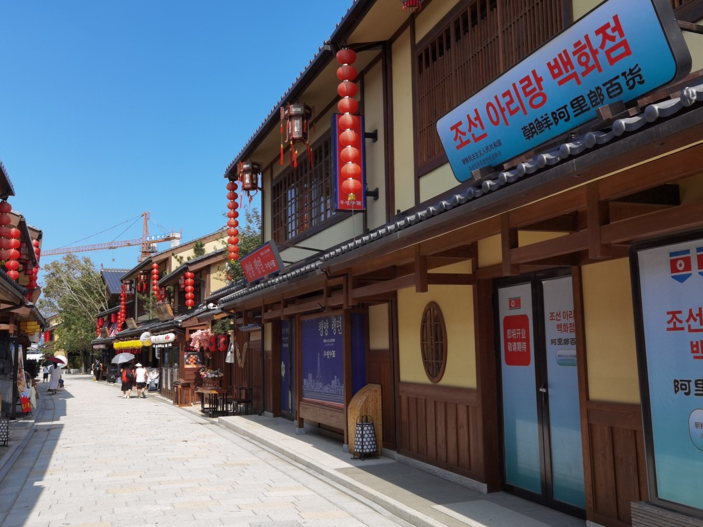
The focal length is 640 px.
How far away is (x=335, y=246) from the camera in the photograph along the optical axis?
13551 mm

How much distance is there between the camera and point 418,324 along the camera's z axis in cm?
1023

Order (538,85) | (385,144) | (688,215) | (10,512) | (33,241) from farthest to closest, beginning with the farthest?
(33,241) > (385,144) > (10,512) > (538,85) > (688,215)

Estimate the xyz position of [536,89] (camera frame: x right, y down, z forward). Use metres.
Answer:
(1.71, -1.61, 5.97)

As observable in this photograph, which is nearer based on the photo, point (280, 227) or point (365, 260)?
point (365, 260)

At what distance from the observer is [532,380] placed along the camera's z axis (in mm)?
7723

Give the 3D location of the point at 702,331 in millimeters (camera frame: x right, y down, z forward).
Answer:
(2599, 505, 4813)

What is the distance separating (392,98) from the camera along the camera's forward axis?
1146 cm

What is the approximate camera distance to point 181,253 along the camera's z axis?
38.2 meters

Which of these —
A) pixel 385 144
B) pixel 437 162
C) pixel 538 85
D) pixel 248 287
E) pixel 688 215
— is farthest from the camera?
pixel 248 287

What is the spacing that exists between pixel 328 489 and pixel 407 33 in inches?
296

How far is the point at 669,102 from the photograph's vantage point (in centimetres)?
374

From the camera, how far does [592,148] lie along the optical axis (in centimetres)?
428

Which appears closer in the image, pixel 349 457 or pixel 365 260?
pixel 365 260

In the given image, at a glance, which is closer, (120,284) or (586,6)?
(586,6)

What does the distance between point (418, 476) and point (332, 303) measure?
134 inches

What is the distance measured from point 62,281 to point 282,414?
147 ft

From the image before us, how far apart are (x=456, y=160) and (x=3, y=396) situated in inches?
661

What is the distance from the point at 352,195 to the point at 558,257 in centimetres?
545

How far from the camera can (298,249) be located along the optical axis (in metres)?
16.8

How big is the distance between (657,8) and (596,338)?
324 centimetres

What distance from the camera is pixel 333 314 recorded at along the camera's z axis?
516 inches

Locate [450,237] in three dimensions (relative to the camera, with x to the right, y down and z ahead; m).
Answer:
(1.07, -0.28, 6.95)
